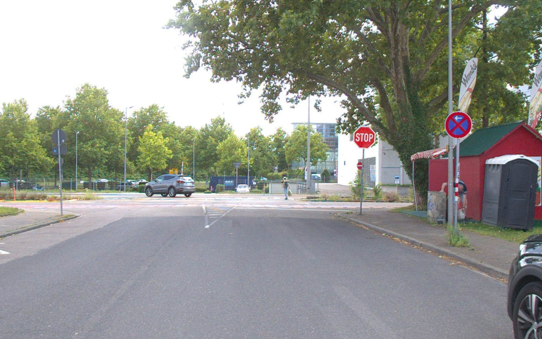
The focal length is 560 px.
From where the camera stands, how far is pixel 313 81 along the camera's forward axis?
27.9 m

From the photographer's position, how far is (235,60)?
25887mm

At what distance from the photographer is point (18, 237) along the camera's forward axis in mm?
14582

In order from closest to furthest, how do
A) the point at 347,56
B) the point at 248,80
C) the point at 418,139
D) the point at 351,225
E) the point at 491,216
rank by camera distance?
the point at 491,216, the point at 351,225, the point at 418,139, the point at 248,80, the point at 347,56

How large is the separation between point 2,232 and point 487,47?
22463 millimetres

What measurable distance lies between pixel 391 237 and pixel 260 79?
1556 cm

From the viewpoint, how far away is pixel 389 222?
62.1 feet

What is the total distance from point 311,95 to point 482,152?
11.3 m

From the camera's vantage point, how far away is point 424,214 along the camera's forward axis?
2113 centimetres

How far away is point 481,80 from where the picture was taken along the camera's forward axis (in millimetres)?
24384

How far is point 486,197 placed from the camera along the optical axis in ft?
58.5

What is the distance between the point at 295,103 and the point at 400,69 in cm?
820

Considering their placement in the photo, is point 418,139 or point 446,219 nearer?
point 446,219

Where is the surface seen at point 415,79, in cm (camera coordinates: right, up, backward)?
(626, 372, -2434)

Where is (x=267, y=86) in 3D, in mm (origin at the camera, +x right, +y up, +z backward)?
(-174, 4099, -29061)

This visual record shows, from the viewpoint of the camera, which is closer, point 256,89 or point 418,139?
point 418,139

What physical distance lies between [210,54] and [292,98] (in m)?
5.00

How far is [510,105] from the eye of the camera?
24.0 metres

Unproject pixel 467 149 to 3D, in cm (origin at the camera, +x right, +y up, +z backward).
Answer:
(676, 65, -1937)

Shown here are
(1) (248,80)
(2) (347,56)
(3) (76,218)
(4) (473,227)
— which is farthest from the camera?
(2) (347,56)

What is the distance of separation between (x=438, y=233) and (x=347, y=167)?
6341 centimetres

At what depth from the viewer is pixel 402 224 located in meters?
18.0
